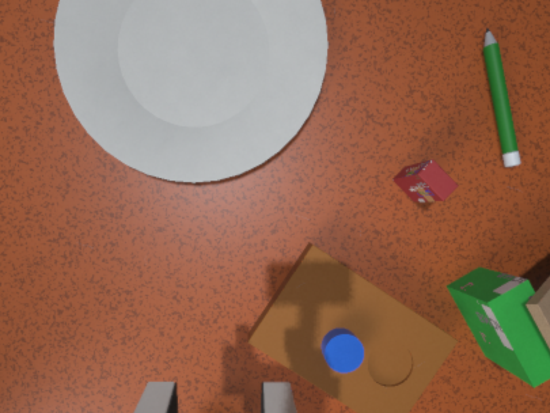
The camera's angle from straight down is 3 deg.
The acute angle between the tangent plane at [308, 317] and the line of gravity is 90 deg.
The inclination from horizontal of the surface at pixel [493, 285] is 90 deg.
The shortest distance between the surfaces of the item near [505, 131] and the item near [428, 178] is 6.9 centimetres.
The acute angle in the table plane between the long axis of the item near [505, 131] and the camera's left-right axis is 77 deg.
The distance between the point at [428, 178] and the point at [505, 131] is 10.6 centimetres.
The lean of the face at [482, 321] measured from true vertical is 0 deg.
